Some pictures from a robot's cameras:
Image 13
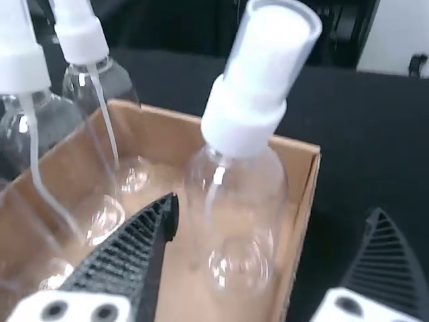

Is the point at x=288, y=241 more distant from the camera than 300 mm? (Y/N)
N
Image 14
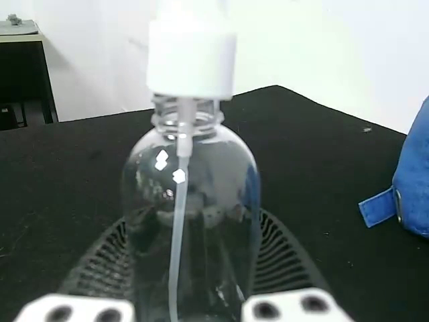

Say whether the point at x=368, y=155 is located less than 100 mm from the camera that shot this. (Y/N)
N
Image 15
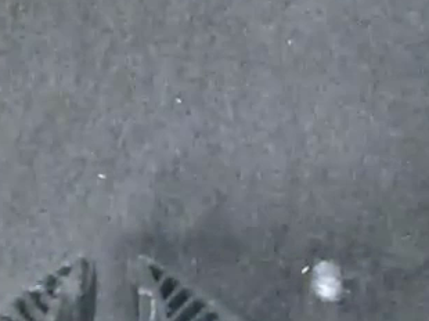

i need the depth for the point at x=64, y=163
147 mm
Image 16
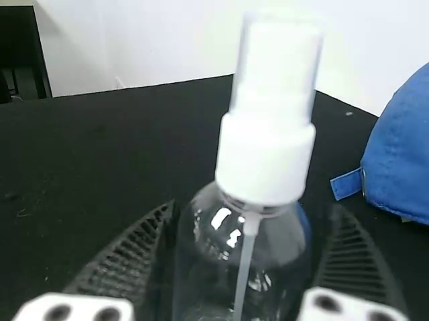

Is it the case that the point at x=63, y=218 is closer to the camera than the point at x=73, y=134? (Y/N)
Y
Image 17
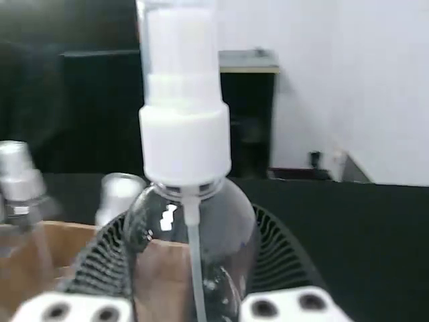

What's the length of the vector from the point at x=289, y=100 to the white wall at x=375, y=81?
740 mm
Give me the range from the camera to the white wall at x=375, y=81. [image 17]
1061 mm
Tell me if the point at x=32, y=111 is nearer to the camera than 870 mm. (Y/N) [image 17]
Y
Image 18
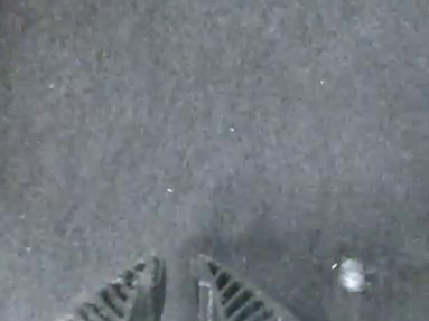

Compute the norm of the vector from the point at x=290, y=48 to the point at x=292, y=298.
71 mm
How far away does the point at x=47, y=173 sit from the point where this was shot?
149 mm
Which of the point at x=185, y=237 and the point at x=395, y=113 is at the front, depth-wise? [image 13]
the point at x=185, y=237
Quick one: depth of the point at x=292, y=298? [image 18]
141 mm
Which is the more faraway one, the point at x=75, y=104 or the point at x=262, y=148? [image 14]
the point at x=75, y=104
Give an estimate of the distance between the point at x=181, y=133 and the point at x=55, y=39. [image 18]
47 mm
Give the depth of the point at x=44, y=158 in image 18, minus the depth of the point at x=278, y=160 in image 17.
-1817 mm
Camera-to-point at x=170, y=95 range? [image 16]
369 mm
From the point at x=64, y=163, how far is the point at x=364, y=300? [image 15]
77 mm
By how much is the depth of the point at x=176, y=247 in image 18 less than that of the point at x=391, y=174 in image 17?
838 mm
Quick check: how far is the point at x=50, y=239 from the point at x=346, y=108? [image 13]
249 mm
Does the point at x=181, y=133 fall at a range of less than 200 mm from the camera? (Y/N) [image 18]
Y
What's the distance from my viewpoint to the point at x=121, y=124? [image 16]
304 mm
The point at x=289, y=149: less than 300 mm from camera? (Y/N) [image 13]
Y
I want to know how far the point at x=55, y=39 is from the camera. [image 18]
153 mm
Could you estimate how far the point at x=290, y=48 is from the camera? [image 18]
149 mm
